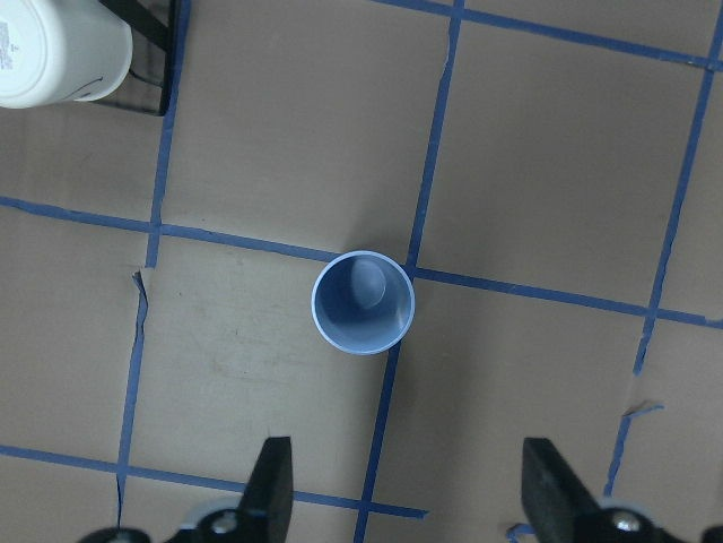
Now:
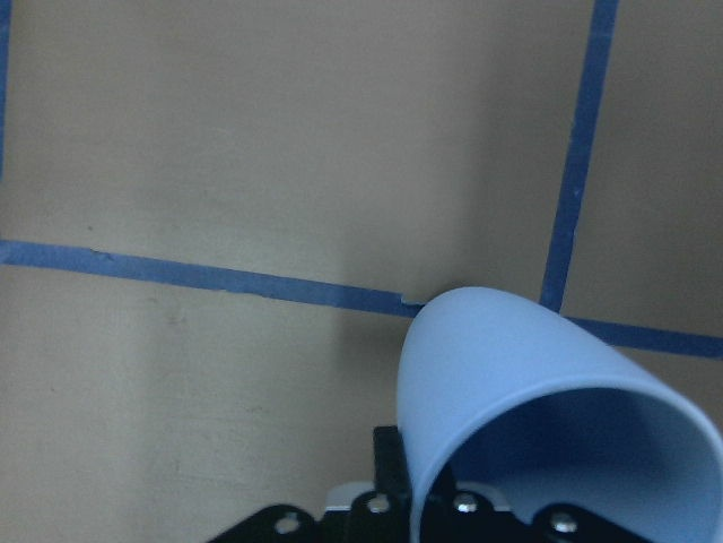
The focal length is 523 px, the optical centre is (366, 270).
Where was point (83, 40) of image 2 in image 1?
[205, 136]
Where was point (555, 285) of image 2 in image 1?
[413, 253]
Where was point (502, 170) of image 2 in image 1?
[389, 200]
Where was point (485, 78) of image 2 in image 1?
[382, 159]
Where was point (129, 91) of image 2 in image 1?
[224, 159]
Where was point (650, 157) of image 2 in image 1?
[456, 197]
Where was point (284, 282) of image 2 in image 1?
[290, 247]
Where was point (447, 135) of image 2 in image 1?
[365, 184]
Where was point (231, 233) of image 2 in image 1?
[266, 224]
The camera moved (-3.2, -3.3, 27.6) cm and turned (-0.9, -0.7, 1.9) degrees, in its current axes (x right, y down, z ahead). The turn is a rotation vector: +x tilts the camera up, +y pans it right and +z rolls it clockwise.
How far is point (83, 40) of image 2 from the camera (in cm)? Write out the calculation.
Same point in image 1: (205, 136)
Lens distortion: small
Without the rotation = (205, 136) rotated by (0.9, 0.7, -1.9) degrees = (207, 133)
Disparity in x = 207 - 83 = 124 px
Pixels from centre = 207 - 366 = -159 px
Depth = (focal length * move right - pixels from centre * move ahead) / disparity = (523 * (-3.2) - (-159) * 27.6) / 124 = (-1673.6 - (-4388.4)) / 124 = 2714.8 / 124 = 21.9 cm
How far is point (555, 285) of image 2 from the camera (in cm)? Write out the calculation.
Same point in image 1: (413, 253)
Lens distortion: small
Without the rotation = (413, 253) rotated by (0.9, 0.7, -1.9) degrees = (419, 243)
Disparity in x = 419 - 555 = -136 px
Pixels from centre = 419 - 366 = 53 px
Depth = (focal length * move right - pixels from centre * move ahead) / disparity = (523 * (-3.2) - 53 * 27.6) / (-136) = (-1673.6 - 1462.8) / (-136) = -3136.4 / (-136) = 23.1 cm
